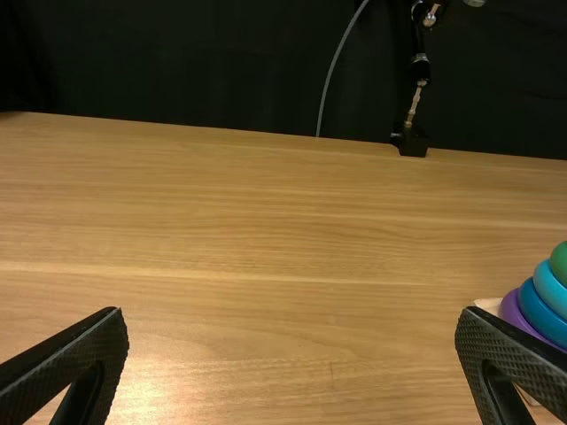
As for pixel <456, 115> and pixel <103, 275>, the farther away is pixel <456, 115>.
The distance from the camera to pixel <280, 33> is 590 millimeters.
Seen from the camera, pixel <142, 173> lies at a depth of 447 millimeters.
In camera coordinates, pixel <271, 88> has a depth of 636 millimeters.
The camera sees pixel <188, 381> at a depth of 228 millimeters.
